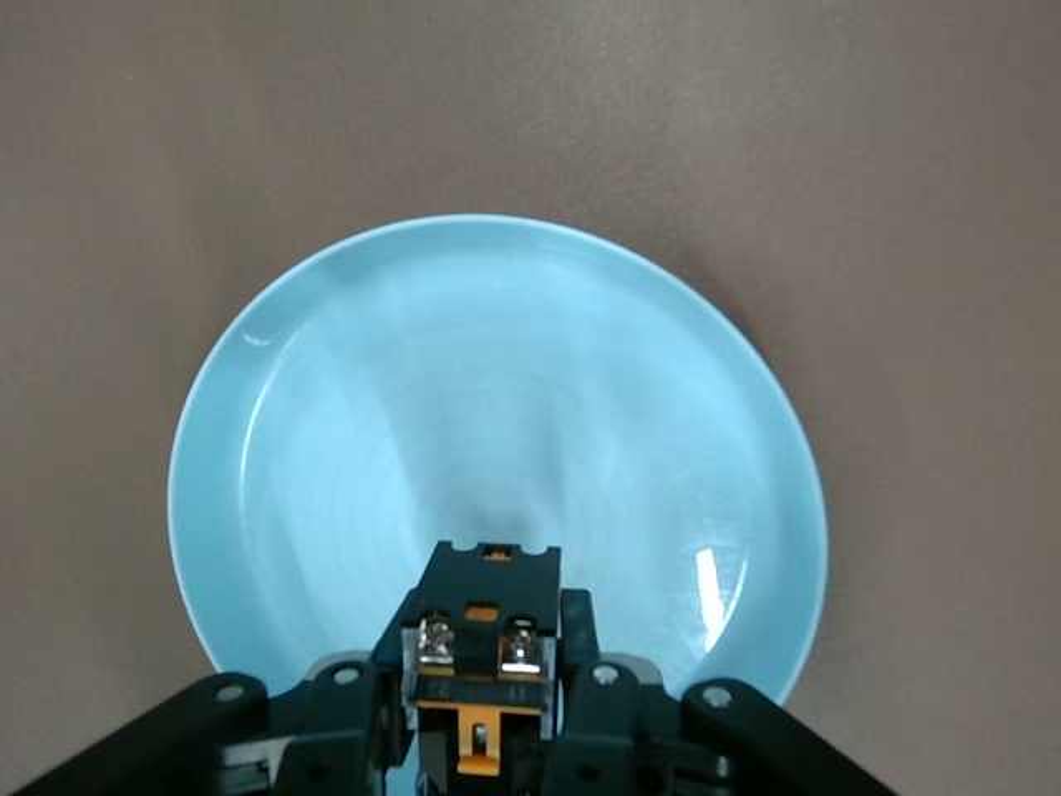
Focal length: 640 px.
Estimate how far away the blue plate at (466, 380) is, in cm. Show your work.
Real size ≈ 17.6 cm
Edge pixels: (175, 450), (813, 460)
Size in the image = √((813 − 175)² + (460 − 450)²) = 638 px
Distance from the camera = focal length × real size ÷ size in the image = 640 × 17.6 ÷ 638 = 17.7 cm
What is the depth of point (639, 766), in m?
0.101
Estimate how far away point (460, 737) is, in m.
0.122
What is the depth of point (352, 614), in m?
0.205
